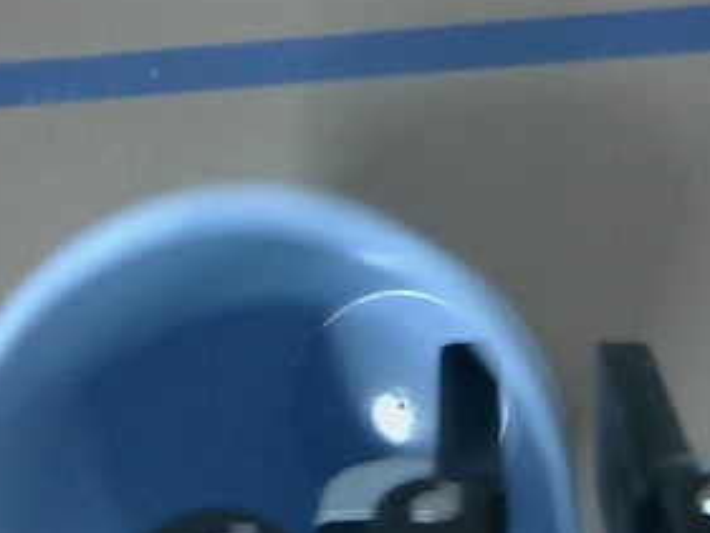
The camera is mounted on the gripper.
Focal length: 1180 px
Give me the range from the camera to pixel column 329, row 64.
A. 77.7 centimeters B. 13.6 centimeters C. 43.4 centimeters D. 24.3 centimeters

D

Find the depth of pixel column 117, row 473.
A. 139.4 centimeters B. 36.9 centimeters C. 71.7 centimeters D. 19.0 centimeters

D

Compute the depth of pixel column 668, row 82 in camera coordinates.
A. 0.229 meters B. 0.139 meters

A

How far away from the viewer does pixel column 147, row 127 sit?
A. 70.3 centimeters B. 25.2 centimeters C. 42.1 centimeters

B

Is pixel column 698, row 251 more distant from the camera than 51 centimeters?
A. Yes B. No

B

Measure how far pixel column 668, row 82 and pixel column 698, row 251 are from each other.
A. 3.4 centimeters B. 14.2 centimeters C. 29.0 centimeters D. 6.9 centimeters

A

